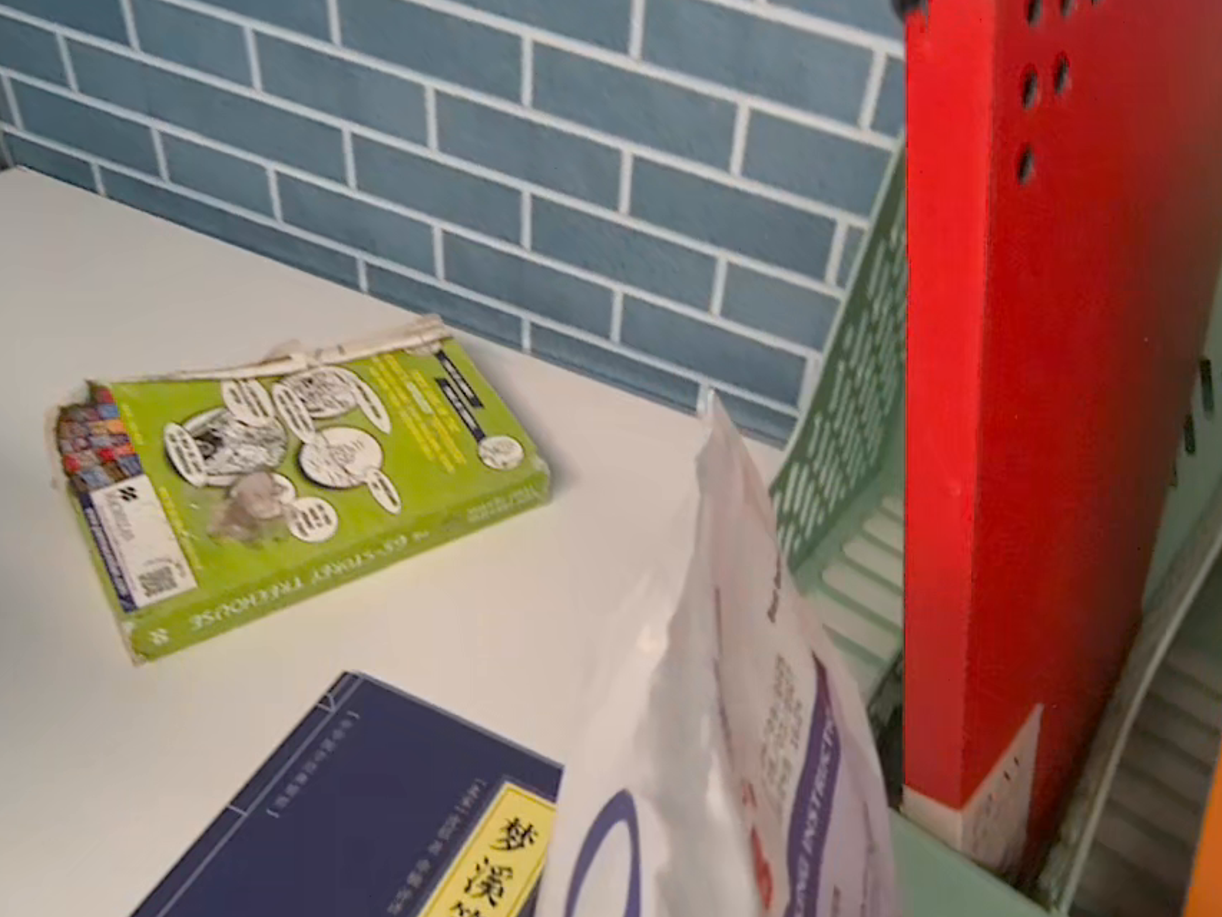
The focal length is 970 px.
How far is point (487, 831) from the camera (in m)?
0.374
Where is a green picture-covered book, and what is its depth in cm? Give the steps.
Position in the image: (272, 477)
Edge pixels: (86, 536), (481, 375)
Size in pixels = sqrt((481 - 86)**2 + (536 - 375)**2) = 427 px
Real size ~ 19.9 cm
Depth = focal length * real size / size in pixels = 970 * 19.9 / 427 = 45.2 cm
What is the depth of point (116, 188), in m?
0.692
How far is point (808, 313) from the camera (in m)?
0.568
